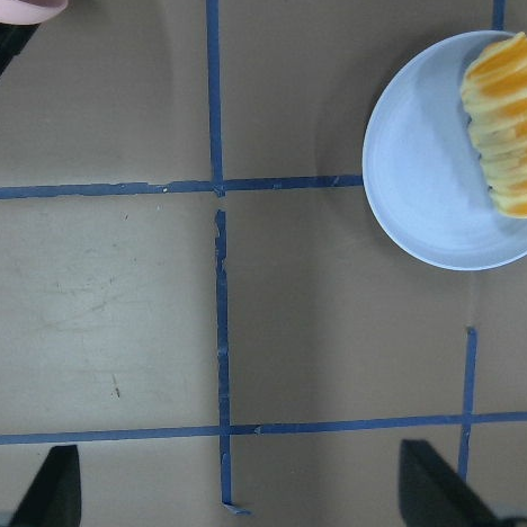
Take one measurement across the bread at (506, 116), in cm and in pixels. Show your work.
Actual size ~ 14.3 cm
Edge pixels: (506, 39), (506, 215)
Apparent size = 215 - 39 = 176 px
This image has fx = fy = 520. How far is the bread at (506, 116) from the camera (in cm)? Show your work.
Distance = focal length * actual size / apparent size = 520 * 14.3 / 176 = 42.2 cm
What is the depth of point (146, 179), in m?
0.463
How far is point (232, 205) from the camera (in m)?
0.470
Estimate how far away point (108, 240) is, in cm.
47.3
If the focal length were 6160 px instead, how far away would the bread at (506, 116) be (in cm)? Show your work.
Distance = focal length * actual size / apparent size = 6160 * 14.3 / 176 = 500.5 cm
